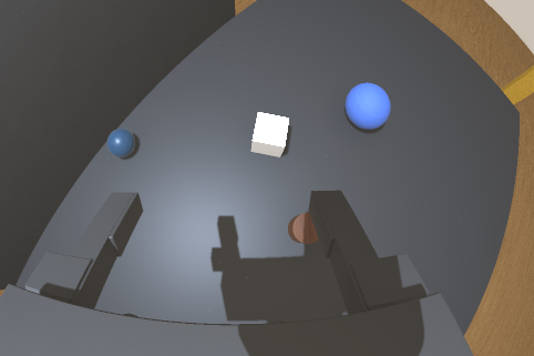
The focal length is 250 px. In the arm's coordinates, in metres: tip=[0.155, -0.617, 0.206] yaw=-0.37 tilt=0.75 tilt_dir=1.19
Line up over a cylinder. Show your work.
Cylinder: at (303, 229)
Spot straight below the gripper: (235, 223)
Error right in the image: about 0.078 m
Error up in the image: about -0.010 m
Image right, in the arm's axes = (cos(yaw), sin(yaw)) = (cos(-0.37), sin(-0.37)) = (0.932, -0.362)
Image up, in the arm's axes = (-sin(yaw), cos(yaw)) = (0.362, 0.932)
Move = error right * image right + error up * image up = 0.078 * (0.932, -0.362) + (-0.010) * (0.362, 0.932) = (0.069, -0.038) m
Target = tip + move = (0.155, -0.617) + (0.069, -0.038) = (0.224, -0.655) m
Length of the move = sqrt(0.069^2 + (-0.038)^2) = 0.079 m
Already lined up (within 0.02 m)? 0.079 >= 0.02, so no
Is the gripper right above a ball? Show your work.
Ball: at (121, 142)
Spot straight below the gripper: (235, 223)
Error right in the image: about -0.147 m
Error up in the image: about 0.097 m
Image right, in the arm's axes = (cos(yaw), sin(yaw)) = (cos(-0.37), sin(-0.37)) = (0.932, -0.362)
Image up, in the arm's axes = (-sin(yaw), cos(yaw)) = (0.362, 0.932)
Move = error right * image right + error up * image up = -0.147 * (0.932, -0.362) + 0.097 * (0.362, 0.932) = (-0.102, 0.144) m
Target = tip + move = (0.155, -0.617) + (-0.102, 0.144) = (0.053, -0.473) m
Length of the move = sqrt((-0.102)^2 + 0.144^2) = 0.176 m
Lined up (within 0.02 m)? 0.176 >= 0.02, so no
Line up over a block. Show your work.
Block: at (269, 134)
Spot straight below the gripper: (235, 223)
Error right in the image: about 0.043 m
Error up in the image: about 0.102 m
Image right, in the arm's axes = (cos(yaw), sin(yaw)) = (cos(-0.37), sin(-0.37)) = (0.932, -0.362)
Image up, in the arm's axes = (-sin(yaw), cos(yaw)) = (0.362, 0.932)
Move = error right * image right + error up * image up = 0.043 * (0.932, -0.362) + 0.102 * (0.362, 0.932) = (0.077, 0.079) m
Target = tip + move = (0.155, -0.617) + (0.077, 0.079) = (0.232, -0.538) m
Length of the move = sqrt(0.077^2 + 0.079^2) = 0.110 m
Already lined up (within 0.02 m)? 0.110 >= 0.02, so no
